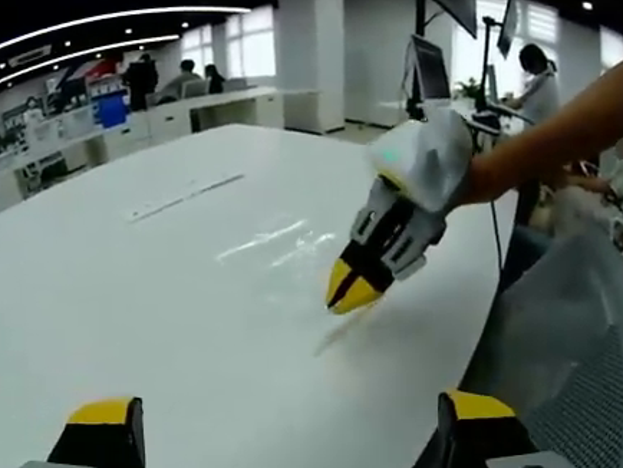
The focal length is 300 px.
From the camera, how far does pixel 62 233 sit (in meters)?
0.485

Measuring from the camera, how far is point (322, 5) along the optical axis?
12.468 ft

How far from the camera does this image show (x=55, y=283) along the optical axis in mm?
350

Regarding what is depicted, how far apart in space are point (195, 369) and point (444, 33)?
5.151m

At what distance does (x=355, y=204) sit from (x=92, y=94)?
646.4 cm

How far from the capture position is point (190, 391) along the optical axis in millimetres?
235

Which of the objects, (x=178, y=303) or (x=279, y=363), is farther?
(x=178, y=303)

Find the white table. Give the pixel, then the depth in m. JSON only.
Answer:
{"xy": [76, 330], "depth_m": 0.278}

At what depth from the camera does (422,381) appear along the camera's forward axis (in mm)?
250

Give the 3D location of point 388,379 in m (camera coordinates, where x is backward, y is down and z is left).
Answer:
(-0.254, 0.133, -0.074)

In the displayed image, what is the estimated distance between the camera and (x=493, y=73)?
4.682ft

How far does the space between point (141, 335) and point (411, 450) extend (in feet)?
0.968

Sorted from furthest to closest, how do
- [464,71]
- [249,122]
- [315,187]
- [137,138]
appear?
[464,71]
[249,122]
[137,138]
[315,187]

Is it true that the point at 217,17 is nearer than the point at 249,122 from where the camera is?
No

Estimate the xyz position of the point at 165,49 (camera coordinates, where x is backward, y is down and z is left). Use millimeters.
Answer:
(-5553, -4397, 3233)

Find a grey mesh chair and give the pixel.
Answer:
(579, 345)

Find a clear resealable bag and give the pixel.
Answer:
(274,241)

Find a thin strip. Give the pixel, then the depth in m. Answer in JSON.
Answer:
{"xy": [181, 200], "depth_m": 0.592}

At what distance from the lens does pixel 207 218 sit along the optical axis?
518mm

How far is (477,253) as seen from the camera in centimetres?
43.9

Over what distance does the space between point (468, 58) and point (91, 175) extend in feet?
15.871
